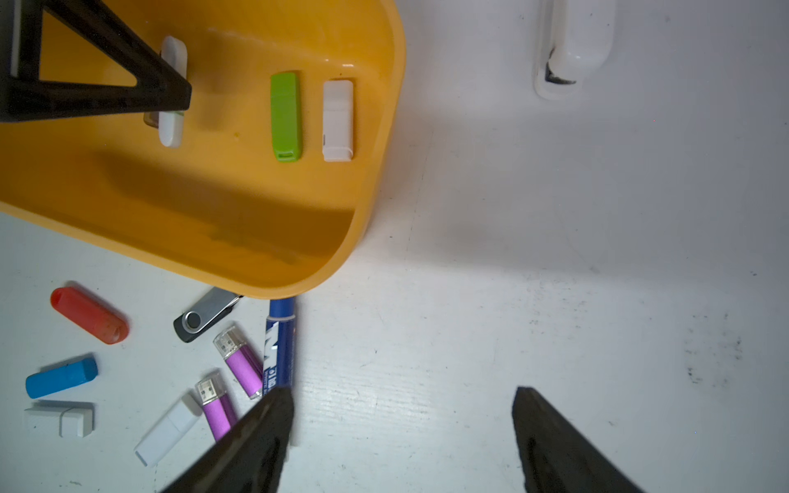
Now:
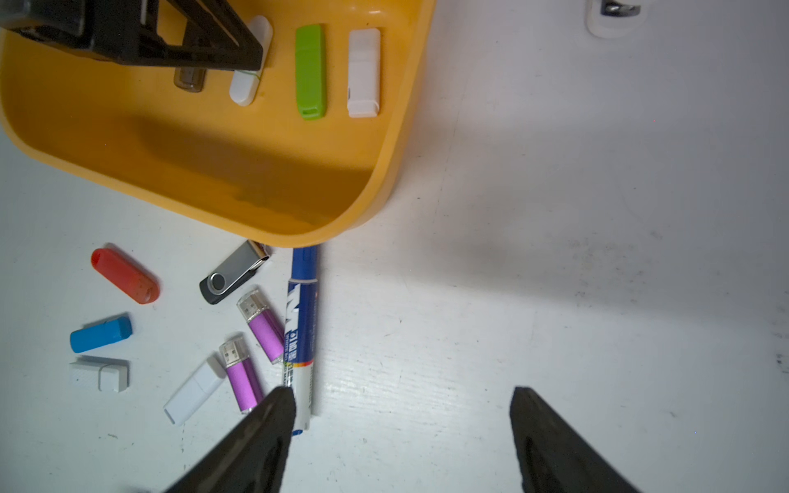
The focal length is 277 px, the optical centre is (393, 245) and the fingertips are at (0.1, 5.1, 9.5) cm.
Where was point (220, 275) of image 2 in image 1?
[195, 313]
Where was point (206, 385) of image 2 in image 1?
[180, 423]
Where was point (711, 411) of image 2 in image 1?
[640, 419]
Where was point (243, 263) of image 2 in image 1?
[220, 301]
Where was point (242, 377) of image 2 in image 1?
[219, 413]
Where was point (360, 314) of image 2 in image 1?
[337, 346]
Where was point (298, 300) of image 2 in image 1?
[276, 338]
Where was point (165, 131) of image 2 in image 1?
[134, 168]
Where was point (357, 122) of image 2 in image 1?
[333, 166]
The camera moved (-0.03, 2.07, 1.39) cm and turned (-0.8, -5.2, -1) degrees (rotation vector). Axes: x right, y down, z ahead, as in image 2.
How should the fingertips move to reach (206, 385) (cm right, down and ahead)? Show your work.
Match in image 1: (180, 423)
Lens distortion: small, but non-square pixels can throw off triangulation
Estimated depth ≈ 20.1 cm
Right of the camera ≈ -13.6 cm
Down from the camera ≈ 9.5 cm
Offset = (right, down, depth) − fingertips = (-13.6, 9.5, 20.1) − (0.1, 5.1, 9.5) = (-13.7, 4.4, 10.6) cm
Is that point where the fingertips would close? no
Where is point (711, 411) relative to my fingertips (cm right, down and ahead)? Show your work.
Match in image 1: (640, 419)
Lens distortion: small
With the camera's turn undone = (640, 419) rotated by (0.8, 5.2, 1) degrees = (683, 434)
Parallax in x = 683 − 711 = -28 px
Pixels from centre = 683 − 393 = 290 px
Depth = (focal length × move right − pixels from centre × move ahead) / parallax = (277 × (-0.03) − 290 × 1.39) / (-28) = (-8.31 − 403.1) / (-28) = -411.41 / (-28) = 14.7 cm
Right of the camera ≈ 17.0 cm
Down from the camera ≈ 8.2 cm
Offset = (right, down, depth) − fingertips = (17.0, 8.2, 14.7) − (0.1, 5.1, 9.5) = (16.9, 3.1, 5.2) cm
Is that point where the fingertips would close? no
